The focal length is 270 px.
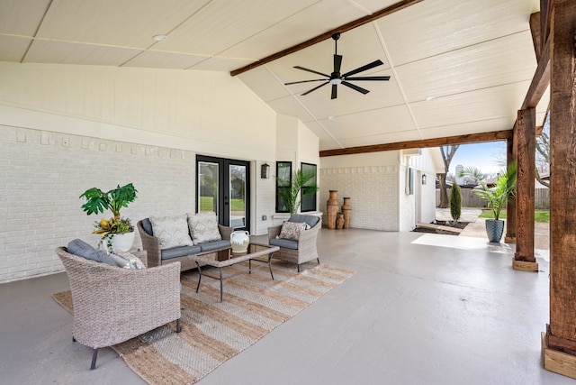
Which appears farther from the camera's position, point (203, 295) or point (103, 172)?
point (103, 172)

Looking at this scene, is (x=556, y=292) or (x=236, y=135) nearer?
(x=556, y=292)

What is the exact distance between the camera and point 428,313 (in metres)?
2.91

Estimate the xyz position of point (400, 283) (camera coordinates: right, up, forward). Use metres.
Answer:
(1.58, -1.27, 3.83)

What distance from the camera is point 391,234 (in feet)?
26.2

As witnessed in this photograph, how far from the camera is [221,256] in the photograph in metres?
3.63

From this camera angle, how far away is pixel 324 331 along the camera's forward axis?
2.54m

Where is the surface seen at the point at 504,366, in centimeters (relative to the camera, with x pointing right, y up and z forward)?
(162, -130, 205)

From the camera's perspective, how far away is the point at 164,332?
2.47 m

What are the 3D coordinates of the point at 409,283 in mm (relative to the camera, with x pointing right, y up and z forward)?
(1696, -1274, 3828)

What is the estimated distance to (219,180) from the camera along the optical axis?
679 cm

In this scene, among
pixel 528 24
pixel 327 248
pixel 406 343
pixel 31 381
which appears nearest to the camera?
pixel 31 381

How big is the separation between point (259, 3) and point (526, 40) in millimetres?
4116

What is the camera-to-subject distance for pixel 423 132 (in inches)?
296

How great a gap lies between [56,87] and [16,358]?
12.2 ft

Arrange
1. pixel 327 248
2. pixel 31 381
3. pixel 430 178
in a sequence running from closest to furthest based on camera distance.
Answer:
pixel 31 381 < pixel 327 248 < pixel 430 178

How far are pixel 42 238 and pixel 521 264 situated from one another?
24.4 feet

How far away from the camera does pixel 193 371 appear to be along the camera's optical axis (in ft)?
6.37

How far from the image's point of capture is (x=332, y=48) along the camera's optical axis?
16.6 feet

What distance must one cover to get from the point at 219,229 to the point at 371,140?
5.65m

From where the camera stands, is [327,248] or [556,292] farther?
[327,248]

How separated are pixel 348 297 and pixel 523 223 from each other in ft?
11.5

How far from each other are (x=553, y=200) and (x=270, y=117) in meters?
6.67
